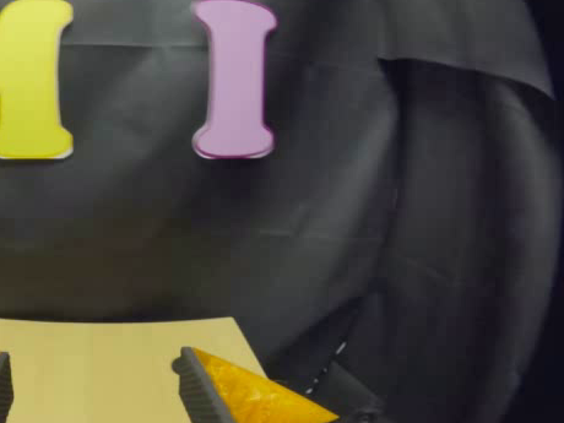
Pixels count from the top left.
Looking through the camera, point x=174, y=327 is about 0.751 m away.
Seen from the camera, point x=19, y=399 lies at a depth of 0.432 m.
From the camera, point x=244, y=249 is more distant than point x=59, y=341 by 0.186 m.
